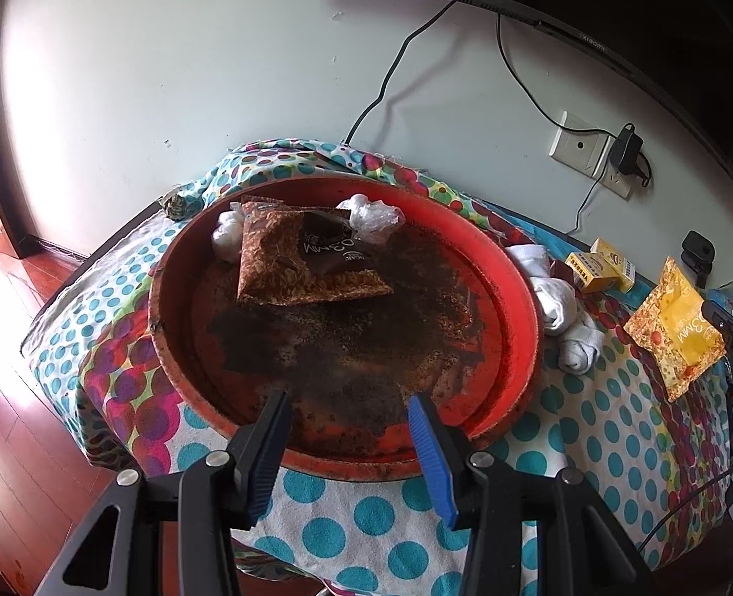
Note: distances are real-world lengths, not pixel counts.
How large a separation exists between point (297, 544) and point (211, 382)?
12.1cm

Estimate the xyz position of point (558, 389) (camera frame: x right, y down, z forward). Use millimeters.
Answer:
(175, 79, 238)

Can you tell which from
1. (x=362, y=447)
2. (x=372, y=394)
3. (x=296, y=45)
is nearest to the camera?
(x=362, y=447)

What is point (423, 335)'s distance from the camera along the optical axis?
255 mm

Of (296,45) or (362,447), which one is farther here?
(296,45)

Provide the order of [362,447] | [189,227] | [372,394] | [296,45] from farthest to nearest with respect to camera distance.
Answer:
[296,45] → [189,227] → [372,394] → [362,447]

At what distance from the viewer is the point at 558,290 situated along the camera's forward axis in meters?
0.258

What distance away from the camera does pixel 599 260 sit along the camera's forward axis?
37.0 centimetres

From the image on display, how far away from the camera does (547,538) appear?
0.171ft

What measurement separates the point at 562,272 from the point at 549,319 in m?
0.115

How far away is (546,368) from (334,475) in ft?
0.720

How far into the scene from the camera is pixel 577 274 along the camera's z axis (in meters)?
0.353

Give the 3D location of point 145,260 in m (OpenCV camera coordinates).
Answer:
(-0.400, -0.075, 0.469)

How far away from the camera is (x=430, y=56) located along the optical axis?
35.8 centimetres

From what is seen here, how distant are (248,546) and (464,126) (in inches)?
21.64

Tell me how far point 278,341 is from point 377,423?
0.309 ft

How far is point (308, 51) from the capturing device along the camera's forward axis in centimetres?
38.4

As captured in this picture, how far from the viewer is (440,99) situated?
15.85 inches

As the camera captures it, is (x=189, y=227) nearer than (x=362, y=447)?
No

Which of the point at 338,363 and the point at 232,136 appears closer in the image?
the point at 338,363

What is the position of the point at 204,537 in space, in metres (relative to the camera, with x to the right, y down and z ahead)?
(-0.032, 0.047, 0.043)

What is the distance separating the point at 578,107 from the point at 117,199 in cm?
109.6

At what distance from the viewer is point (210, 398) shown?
17.7cm
